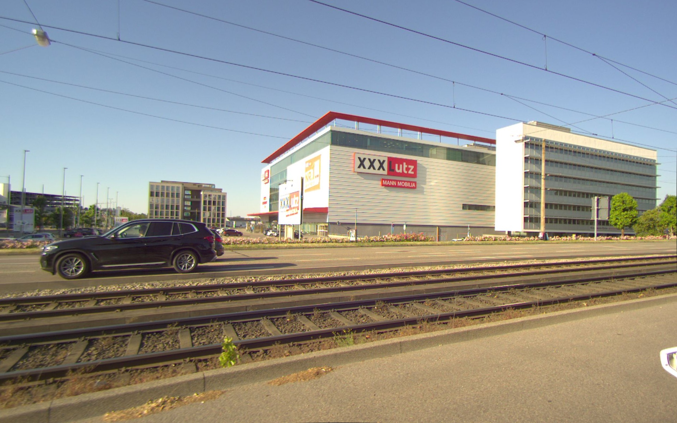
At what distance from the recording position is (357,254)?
53.9 feet

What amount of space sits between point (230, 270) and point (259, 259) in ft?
11.1

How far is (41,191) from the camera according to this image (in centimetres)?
7463

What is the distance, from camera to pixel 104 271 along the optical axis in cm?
992

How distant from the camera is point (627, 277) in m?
11.2

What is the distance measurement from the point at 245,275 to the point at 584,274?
10212 millimetres

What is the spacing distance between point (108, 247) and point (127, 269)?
916mm

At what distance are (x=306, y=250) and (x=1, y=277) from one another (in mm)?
13020

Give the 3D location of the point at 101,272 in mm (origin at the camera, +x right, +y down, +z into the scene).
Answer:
(-6835, 1591, 9894)

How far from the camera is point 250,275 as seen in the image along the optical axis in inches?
397

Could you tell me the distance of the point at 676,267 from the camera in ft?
43.5

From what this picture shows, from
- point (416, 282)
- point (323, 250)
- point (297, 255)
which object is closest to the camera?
point (416, 282)

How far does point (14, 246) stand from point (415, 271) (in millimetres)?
22215

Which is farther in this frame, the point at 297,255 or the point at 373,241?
the point at 373,241

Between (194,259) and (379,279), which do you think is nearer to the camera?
(379,279)

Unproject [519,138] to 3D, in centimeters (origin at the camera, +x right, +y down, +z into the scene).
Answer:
(1233, -507, 2405)

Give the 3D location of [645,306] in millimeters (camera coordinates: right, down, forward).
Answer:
(5236, 1523, 5965)

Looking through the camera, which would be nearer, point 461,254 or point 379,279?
point 379,279

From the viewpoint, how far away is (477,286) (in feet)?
28.6

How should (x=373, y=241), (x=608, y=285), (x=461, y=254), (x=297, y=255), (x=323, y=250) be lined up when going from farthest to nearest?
1. (x=373, y=241)
2. (x=323, y=250)
3. (x=461, y=254)
4. (x=297, y=255)
5. (x=608, y=285)

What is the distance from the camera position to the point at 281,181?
37957 mm

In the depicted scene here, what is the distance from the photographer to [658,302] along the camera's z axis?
6.20 meters

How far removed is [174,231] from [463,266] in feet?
32.5
